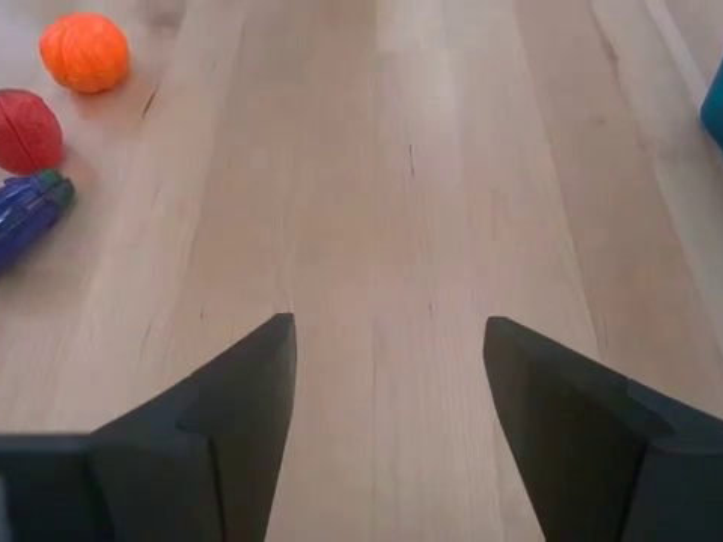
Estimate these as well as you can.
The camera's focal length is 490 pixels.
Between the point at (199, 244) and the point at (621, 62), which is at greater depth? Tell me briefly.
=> The point at (621, 62) is further away.
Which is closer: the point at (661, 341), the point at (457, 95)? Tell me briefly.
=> The point at (661, 341) is nearer.
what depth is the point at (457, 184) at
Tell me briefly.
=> Depth: 0.260 m.
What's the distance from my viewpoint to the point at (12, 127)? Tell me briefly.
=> Maybe 0.254 m.
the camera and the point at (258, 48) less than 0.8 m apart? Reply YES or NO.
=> YES
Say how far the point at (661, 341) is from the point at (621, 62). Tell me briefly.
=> Just about 0.183 m.
